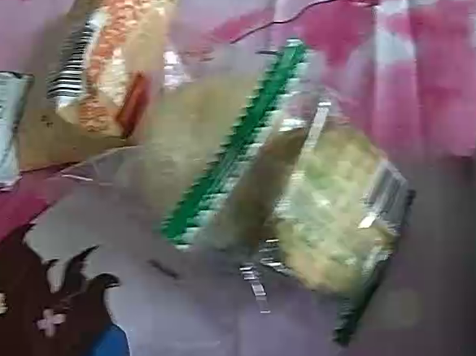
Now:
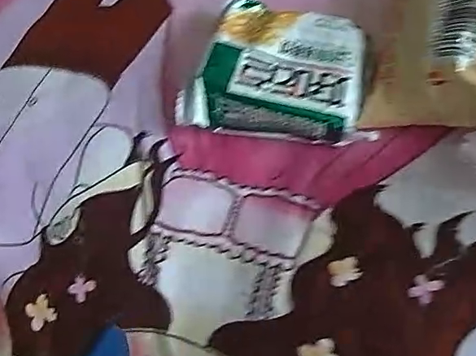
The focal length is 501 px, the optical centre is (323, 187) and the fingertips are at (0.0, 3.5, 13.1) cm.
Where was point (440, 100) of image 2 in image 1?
[56, 140]
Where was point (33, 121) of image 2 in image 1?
out of view
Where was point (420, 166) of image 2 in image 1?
[69, 203]
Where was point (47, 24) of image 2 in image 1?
out of view
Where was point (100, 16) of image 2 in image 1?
out of view
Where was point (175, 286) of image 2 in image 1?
out of view
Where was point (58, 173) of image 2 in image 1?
out of view
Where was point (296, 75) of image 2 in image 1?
out of view
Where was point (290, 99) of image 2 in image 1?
out of view
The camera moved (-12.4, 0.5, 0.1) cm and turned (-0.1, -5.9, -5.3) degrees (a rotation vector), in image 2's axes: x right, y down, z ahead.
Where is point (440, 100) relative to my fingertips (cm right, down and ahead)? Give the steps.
Same point in image 1: (56, 140)
Lens distortion: too large to triangulate
Estimated depth ≈ 17.8 cm
Right of the camera ≈ 4.3 cm
Down from the camera ≈ -3.2 cm
From the fingertips = (right, down, depth) − fingertips = (4.3, -3.2, 17.8) − (0.0, 3.5, 13.1) = (4.3, -6.7, 4.7) cm
Between the fingers? no
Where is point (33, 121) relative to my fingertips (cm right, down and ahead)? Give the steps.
Same point in image 1: out of view, so can't triangulate
Estimated depth ≈ 20.1 cm
Right of the camera ≈ -13.3 cm
Down from the camera ≈ -3.0 cm
From the fingertips = (right, down, depth) − fingertips = (-13.3, -3.0, 20.1) − (0.0, 3.5, 13.1) = (-13.3, -6.5, 7.0) cm
Between the fingers? no
